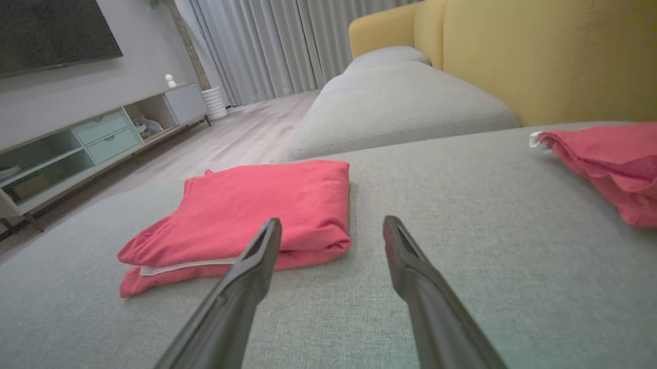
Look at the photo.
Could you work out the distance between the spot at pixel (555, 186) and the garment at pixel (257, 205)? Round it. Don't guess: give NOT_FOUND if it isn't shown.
27 cm.

